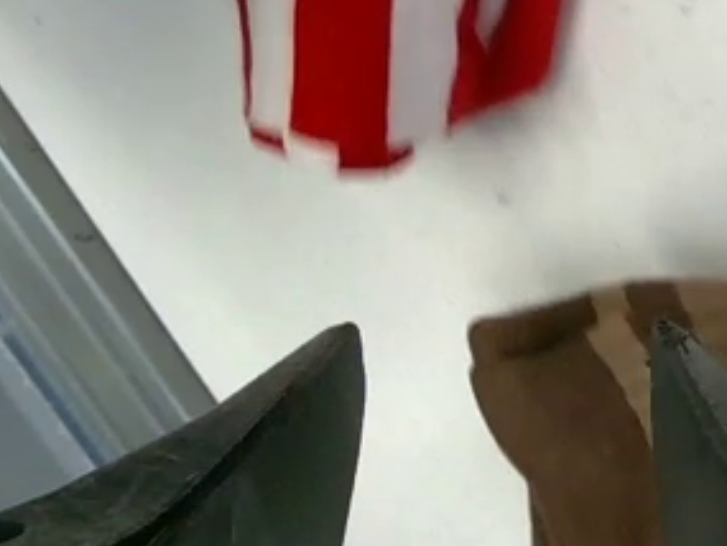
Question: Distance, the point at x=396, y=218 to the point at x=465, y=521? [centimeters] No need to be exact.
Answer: 9 centimetres.

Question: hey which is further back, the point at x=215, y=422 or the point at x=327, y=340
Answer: The point at x=327, y=340.

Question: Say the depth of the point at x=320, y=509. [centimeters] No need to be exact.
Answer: 12 centimetres.

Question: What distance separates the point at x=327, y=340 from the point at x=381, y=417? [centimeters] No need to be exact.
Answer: 13 centimetres.

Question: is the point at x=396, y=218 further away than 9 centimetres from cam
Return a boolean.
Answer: True

